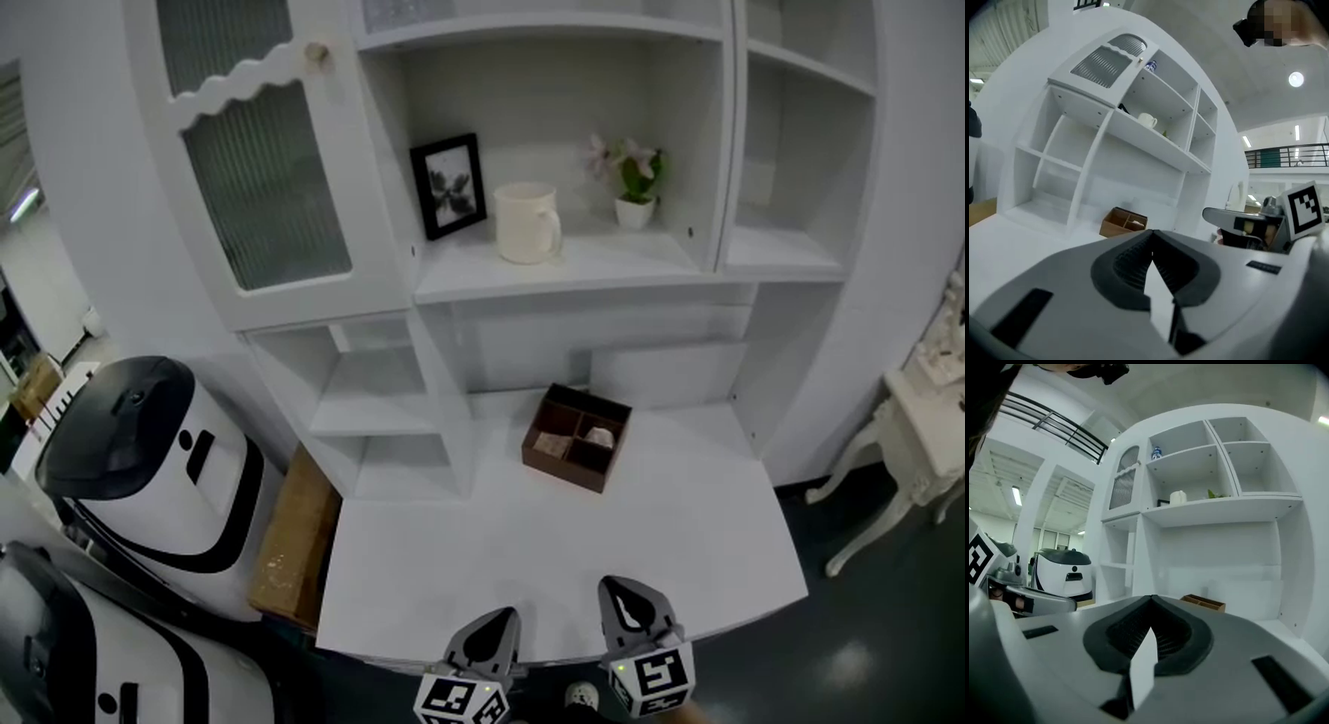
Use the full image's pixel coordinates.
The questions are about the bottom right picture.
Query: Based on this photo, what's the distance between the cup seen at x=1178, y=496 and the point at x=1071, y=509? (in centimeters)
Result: Roughly 355.6 cm.
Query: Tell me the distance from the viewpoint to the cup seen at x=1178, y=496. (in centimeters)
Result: Around 43.9 cm.
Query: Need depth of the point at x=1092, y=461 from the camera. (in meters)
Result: Somewhere near 1.526 m.
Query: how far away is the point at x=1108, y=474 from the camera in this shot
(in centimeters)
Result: It's roughly 143.4 cm from the lens.
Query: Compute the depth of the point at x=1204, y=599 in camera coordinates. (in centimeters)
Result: Looks like 43.1 cm.
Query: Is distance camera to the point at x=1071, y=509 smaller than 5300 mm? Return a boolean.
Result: True
